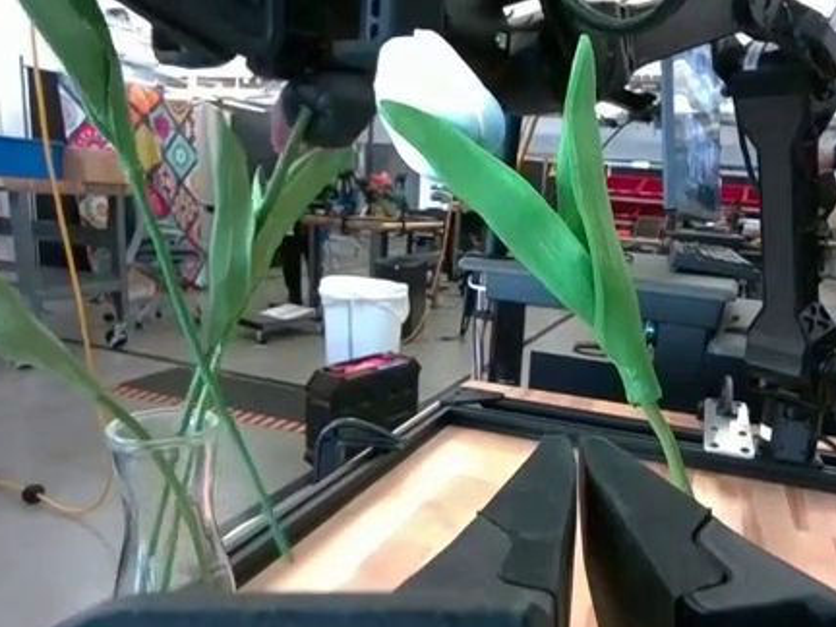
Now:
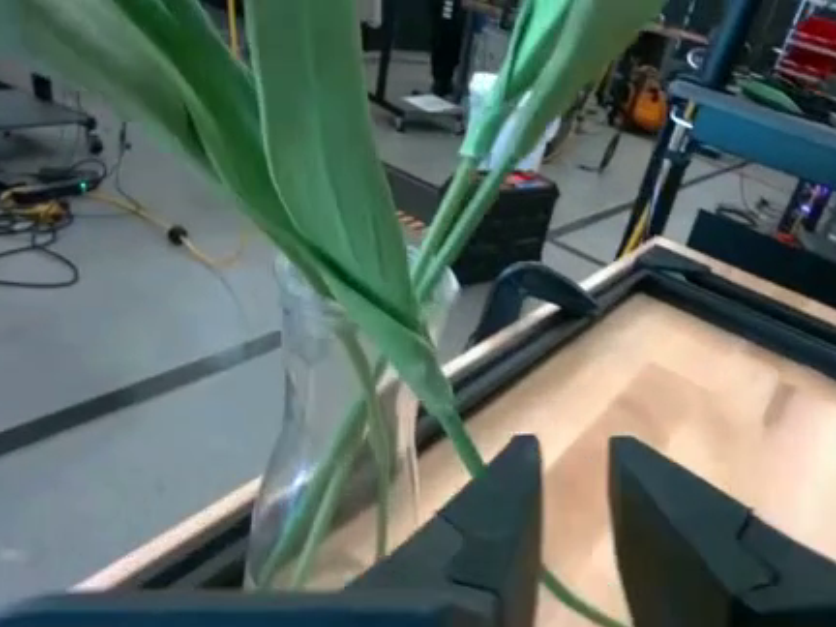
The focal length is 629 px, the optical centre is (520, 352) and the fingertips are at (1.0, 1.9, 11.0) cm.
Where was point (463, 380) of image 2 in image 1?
[287, 512]
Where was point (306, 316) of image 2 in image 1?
[128, 453]
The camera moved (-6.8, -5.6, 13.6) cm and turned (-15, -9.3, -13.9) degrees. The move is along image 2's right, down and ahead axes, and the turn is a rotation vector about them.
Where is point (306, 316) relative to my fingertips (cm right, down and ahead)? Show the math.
In image 1: (128, 453)
Lens distortion: small
With the camera's turn undone = (128, 453) rotated by (15, 9.3, 13.9) degrees = (262, 208)
Parallax in y = 208 − 316 = -108 px
Pixels from centre = 208 − 352 = -144 px
Depth = (focal length × move down − pixels from centre × move ahead) / parallax = (629 × (-5.6) − (-144) × 13.6) / (-108) = (-3522.4 − (-1958.4)) / (-108) = -1564 / (-108) = 14.5 cm
Right of the camera = (x − centre x) × depth / focal length = (306 − 520) × 14.5 / 629 = -4.9 cm
Down from the camera = (y − centre y) × depth / focal length = (316 − 352) × 14.5 / 629 = -0.8 cm
Offset = (right, down, depth) − fingertips = (-4.9, -0.8, 14.5) − (1.0, 1.9, 11.0) = (-5.9, -2.7, 3.5) cm
Between the fingers? no
